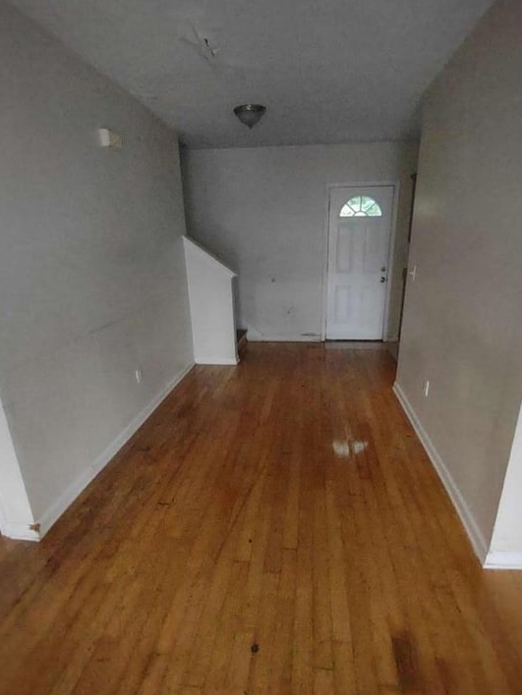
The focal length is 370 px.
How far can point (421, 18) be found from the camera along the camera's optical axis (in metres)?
1.82

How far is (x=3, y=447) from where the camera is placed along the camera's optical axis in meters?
1.70

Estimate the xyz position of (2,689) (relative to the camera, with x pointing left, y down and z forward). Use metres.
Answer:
(0.86, 1.14, 1.20)

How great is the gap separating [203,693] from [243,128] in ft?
13.5

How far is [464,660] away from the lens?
1.25 m

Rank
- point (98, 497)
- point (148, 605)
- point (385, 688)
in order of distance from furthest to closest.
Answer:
1. point (98, 497)
2. point (148, 605)
3. point (385, 688)

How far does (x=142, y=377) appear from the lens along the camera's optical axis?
2.98 meters

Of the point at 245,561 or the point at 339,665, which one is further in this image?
the point at 245,561

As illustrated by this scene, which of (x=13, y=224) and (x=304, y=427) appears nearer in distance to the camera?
(x=13, y=224)

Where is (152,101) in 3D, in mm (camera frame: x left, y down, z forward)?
(834, -1894, 2905)

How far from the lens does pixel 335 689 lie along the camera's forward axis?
118cm

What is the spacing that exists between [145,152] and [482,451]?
3180 mm

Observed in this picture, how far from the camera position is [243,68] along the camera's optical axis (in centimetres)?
234

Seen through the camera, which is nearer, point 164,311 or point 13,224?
point 13,224

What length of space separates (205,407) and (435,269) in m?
2.08

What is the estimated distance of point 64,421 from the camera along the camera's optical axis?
204cm

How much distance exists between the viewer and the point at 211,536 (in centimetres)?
182

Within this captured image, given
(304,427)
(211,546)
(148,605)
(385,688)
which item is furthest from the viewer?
(304,427)

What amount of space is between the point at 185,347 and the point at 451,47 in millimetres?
3173

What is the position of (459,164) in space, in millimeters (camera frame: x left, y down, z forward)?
(-1091, -1003, 2053)

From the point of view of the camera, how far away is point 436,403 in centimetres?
233

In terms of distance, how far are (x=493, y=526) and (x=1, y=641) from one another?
201 cm

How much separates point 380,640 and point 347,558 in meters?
0.37
